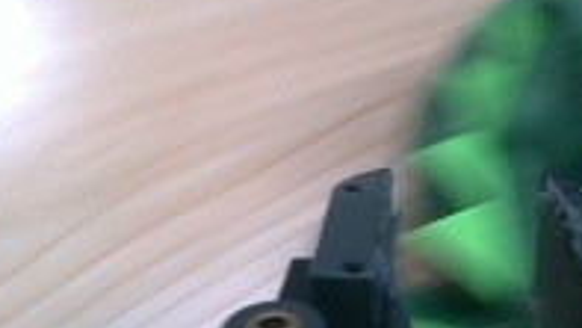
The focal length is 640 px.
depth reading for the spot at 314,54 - 25 centimetres
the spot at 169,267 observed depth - 17 centimetres
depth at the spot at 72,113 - 20 centimetres
